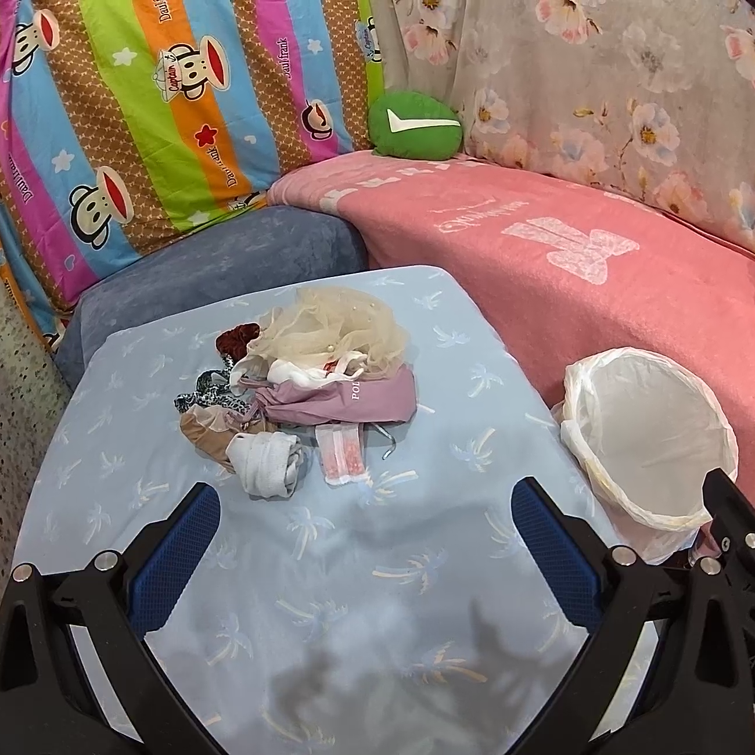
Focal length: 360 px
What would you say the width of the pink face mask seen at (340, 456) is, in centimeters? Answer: Approx. 3.9 centimeters
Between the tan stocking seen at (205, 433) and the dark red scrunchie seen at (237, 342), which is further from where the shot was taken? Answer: The dark red scrunchie
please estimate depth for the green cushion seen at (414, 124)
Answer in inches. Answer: Approx. 41.2 inches
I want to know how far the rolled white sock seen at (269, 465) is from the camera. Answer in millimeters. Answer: Approx. 292 millimeters
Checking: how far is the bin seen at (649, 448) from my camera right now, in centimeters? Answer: Approx. 40.4 centimeters
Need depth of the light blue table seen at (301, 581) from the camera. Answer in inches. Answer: Approx. 9.8 inches
